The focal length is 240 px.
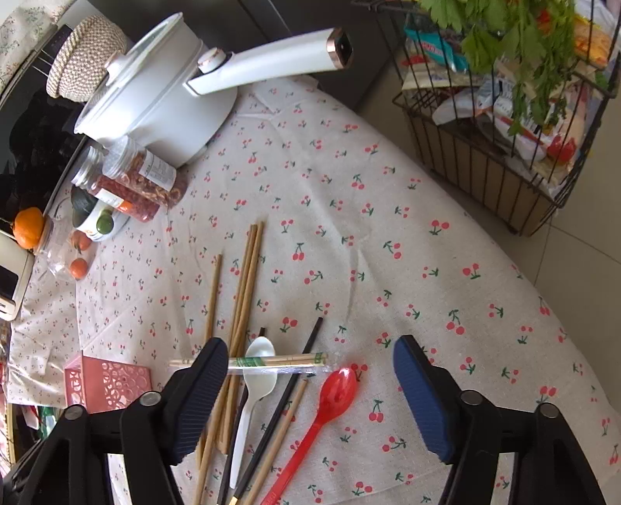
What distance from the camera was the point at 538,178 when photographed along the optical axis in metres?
0.273

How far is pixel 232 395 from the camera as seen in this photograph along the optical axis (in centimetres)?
24.3

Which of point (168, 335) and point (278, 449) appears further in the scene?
point (168, 335)

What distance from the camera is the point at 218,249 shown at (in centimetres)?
31.6

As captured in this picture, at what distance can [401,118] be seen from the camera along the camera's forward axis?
631 mm

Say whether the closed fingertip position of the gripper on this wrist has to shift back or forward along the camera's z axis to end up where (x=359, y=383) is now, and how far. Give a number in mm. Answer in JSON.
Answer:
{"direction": "forward", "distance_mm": 76}

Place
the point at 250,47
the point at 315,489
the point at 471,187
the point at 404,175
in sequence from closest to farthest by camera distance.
1. the point at 315,489
2. the point at 404,175
3. the point at 471,187
4. the point at 250,47

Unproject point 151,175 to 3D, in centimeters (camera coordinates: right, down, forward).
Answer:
(-21.3, -11.5, 32.7)

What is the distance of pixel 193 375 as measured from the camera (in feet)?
0.277

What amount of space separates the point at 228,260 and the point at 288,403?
16.2cm

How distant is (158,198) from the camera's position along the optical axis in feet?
1.193

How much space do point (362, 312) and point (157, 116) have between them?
1.122ft

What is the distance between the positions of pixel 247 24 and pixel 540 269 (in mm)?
755

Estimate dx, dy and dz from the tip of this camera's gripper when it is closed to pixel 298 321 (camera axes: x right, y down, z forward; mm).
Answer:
(-12, 16, 116)

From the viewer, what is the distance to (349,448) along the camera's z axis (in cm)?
18.7

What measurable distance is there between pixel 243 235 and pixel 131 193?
8.27 inches

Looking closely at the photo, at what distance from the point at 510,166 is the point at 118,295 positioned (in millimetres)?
608

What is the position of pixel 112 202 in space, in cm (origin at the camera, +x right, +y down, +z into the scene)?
(-29.6, -8.6, 34.5)

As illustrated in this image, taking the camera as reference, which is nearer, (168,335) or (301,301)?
(301,301)

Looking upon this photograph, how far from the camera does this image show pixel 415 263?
21.5 centimetres

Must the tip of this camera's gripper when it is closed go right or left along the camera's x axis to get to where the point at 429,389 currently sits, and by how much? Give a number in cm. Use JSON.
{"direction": "right", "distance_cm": 3.5}

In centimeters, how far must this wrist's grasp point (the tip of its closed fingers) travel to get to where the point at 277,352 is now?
12.7

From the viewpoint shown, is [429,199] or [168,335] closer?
[429,199]

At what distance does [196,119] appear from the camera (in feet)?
1.126

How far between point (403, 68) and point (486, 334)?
392mm

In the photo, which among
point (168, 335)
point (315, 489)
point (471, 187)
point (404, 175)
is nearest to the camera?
point (315, 489)

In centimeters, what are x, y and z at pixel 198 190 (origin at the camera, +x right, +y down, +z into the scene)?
(-15.8, -9.8, 36.9)
